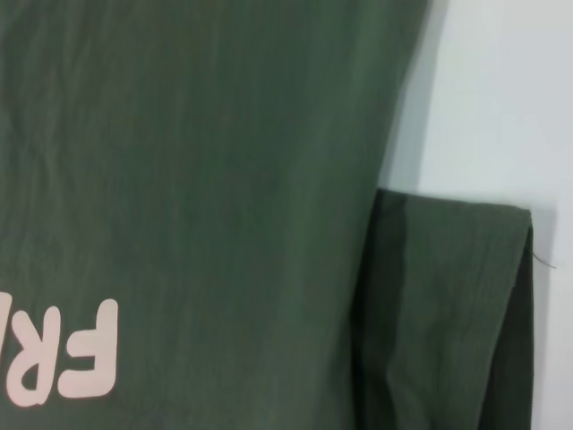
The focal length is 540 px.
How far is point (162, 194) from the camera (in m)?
0.282
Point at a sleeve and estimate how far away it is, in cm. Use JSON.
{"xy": [448, 313], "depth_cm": 21.0}
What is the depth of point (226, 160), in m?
0.271
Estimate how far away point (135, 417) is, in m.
0.250
